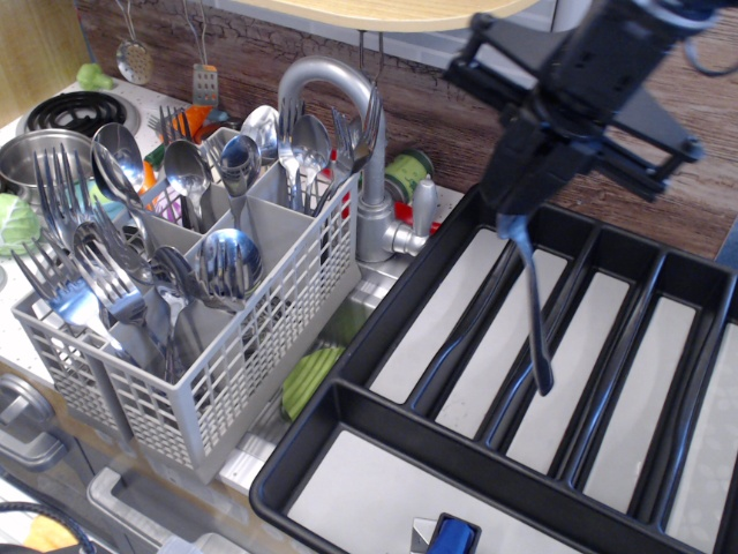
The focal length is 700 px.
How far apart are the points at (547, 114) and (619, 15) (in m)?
0.05
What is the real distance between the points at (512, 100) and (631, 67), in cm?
4.9
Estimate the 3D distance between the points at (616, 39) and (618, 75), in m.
0.01
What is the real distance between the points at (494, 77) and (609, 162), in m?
0.06
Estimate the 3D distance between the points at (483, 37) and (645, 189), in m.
0.09
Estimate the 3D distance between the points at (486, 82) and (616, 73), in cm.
5.2
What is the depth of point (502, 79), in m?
0.28
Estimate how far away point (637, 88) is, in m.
0.25
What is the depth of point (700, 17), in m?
0.23
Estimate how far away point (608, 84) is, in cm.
25.1
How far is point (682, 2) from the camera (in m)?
0.22
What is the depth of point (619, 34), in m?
0.24
